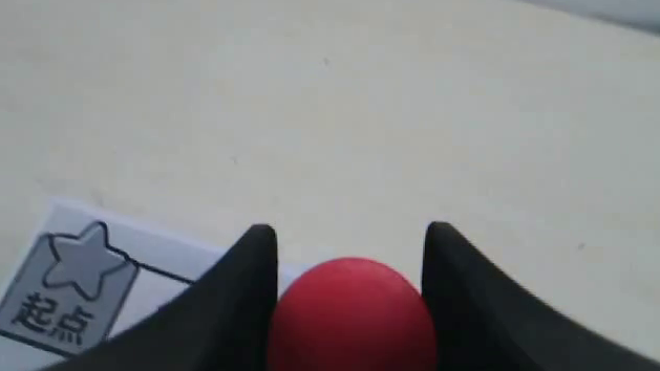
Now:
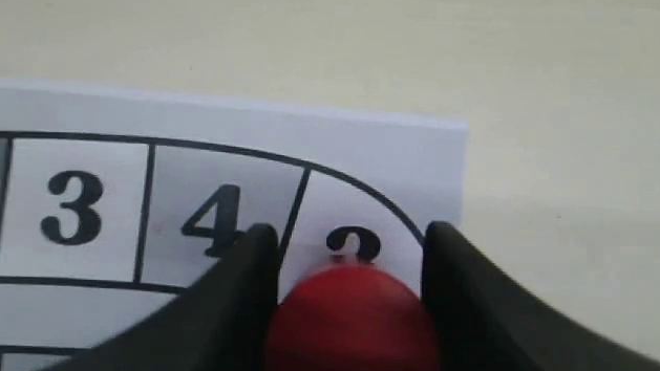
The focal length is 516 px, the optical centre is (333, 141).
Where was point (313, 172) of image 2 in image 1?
out of view
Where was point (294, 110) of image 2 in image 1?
hidden
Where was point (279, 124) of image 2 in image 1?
hidden
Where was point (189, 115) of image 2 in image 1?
hidden
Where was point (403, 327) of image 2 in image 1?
moved
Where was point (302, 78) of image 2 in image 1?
hidden
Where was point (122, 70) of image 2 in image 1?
hidden
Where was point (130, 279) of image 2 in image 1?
out of view
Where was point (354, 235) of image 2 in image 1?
out of view
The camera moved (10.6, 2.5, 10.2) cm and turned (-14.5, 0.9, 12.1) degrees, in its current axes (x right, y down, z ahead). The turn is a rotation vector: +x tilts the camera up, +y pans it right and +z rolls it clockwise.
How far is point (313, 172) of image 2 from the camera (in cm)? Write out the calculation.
Same point in image 1: out of view, so can't triangulate
Depth by eye ≈ 16.8 cm
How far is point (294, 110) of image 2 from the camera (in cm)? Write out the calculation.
Same point in image 1: hidden, so can't triangulate
Depth by eye ≈ 17.1 cm
